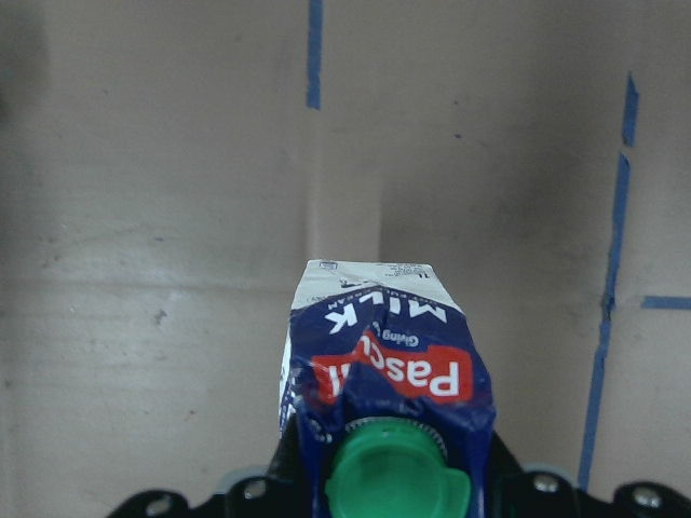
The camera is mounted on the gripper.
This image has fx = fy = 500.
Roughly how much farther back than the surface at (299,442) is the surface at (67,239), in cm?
Roughly 23.0 centimeters farther from the camera.
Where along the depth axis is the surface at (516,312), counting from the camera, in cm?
Looks like 37.8 centimeters.
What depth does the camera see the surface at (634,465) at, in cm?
About 39.4 centimeters from the camera.
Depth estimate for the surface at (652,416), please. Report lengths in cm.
I'd estimate 38.8 centimeters.
